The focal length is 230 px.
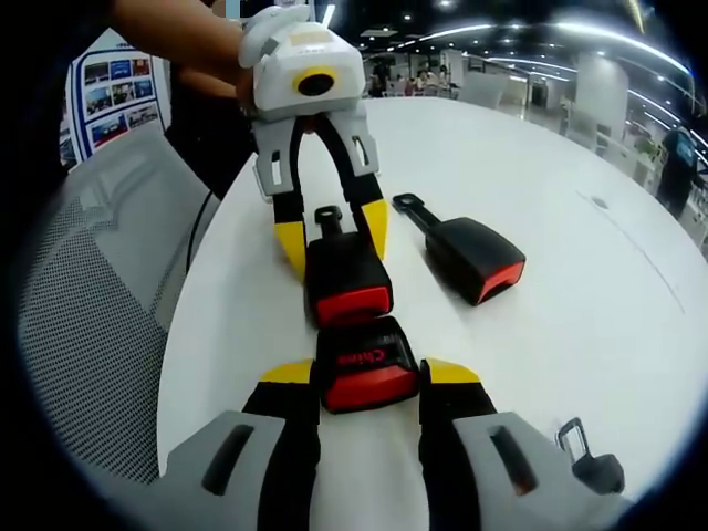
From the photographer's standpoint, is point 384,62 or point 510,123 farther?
point 384,62

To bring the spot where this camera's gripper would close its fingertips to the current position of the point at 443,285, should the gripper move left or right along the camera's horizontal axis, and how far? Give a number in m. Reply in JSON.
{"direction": "right", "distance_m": 0.057}

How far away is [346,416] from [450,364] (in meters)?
0.062

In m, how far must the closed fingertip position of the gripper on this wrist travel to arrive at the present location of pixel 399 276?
0.079

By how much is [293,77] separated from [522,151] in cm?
55.0

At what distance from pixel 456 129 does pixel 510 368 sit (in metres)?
0.613

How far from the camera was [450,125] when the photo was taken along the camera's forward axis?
567 mm

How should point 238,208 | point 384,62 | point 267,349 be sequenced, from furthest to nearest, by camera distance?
point 384,62
point 238,208
point 267,349

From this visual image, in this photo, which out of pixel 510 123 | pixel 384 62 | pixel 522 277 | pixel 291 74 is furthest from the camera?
pixel 384 62

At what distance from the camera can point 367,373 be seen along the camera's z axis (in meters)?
0.101

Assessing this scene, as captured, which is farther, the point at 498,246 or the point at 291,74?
the point at 498,246

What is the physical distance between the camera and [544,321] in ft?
0.423

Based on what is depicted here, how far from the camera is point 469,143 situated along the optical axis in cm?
43.0

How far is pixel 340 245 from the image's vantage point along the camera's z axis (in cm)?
17.2

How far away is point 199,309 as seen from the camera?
16.9 centimetres

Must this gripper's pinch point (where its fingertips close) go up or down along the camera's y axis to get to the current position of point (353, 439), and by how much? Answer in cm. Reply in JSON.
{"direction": "down", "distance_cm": 3.0}

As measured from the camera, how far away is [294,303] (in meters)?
0.168

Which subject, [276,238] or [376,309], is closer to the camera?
[376,309]

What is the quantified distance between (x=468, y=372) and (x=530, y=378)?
0.065m

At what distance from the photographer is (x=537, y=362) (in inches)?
4.31

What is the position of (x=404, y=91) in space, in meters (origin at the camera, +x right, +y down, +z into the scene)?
(0.874, -3.414, 3.696)

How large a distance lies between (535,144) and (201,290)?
811mm

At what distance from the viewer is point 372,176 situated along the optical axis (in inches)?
6.95

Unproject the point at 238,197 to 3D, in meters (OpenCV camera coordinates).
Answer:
(-0.196, -0.106, 0.332)

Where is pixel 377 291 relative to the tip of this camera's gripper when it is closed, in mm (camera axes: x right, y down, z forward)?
(6, -45, 9)

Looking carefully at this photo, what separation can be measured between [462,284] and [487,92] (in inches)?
66.31

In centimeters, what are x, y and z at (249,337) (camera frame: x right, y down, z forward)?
(-7.9, 5.3, 14.8)
